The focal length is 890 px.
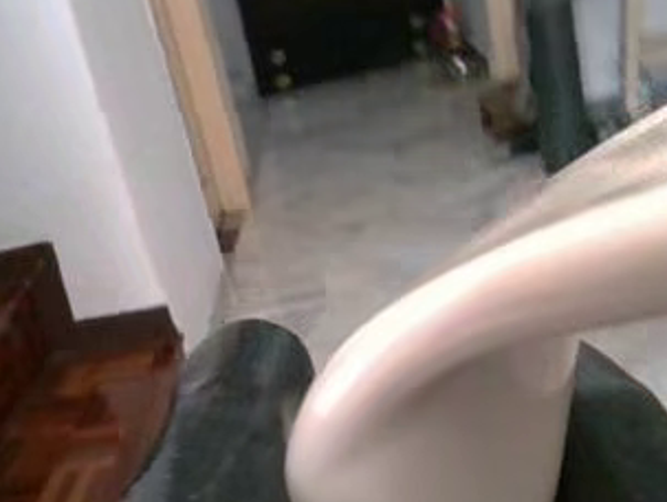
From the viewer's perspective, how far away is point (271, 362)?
0.077 metres

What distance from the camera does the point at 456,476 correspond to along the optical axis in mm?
61

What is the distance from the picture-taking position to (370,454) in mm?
60

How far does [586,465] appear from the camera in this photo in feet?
0.229

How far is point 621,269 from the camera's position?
66 millimetres

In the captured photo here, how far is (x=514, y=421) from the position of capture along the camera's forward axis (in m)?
0.061

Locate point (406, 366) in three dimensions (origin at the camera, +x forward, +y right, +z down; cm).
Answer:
(5.7, 0.5, 0.8)

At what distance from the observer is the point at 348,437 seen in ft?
0.196

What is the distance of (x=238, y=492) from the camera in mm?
59

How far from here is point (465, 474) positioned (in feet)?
0.200
